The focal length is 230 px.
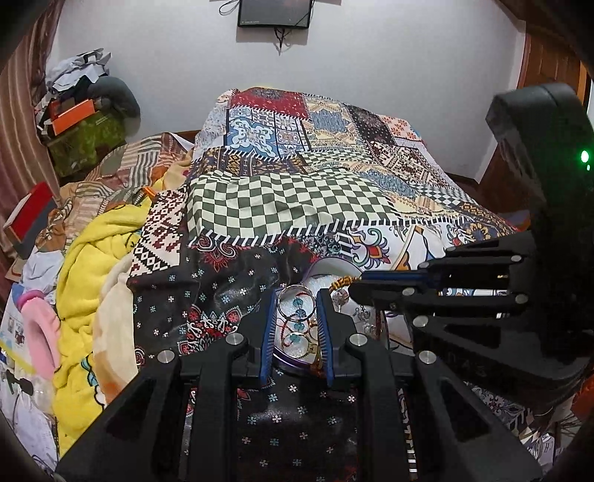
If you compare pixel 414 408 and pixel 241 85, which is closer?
pixel 414 408

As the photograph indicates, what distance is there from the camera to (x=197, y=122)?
1.273m

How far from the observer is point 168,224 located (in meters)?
0.247

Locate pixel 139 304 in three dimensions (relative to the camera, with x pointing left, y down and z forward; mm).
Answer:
(156, 64, 178)

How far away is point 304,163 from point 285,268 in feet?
1.018

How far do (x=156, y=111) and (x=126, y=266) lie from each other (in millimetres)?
1487

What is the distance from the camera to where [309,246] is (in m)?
0.232

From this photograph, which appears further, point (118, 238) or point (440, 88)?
point (440, 88)

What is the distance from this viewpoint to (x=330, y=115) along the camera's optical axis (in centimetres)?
64.2

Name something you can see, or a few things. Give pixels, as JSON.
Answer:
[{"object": "thin silver ring", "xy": [296, 303]}, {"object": "yellow blanket", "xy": [92, 259]}]

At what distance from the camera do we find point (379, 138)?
2.094 feet

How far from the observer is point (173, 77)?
0.991 m

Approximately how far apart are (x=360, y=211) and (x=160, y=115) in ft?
5.116

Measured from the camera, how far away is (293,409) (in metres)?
0.125

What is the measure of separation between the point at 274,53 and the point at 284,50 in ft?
0.199

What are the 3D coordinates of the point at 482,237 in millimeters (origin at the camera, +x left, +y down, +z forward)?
(-273, -2, 258)

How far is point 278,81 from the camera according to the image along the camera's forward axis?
115.3cm

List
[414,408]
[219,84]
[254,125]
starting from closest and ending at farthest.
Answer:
[414,408] < [254,125] < [219,84]
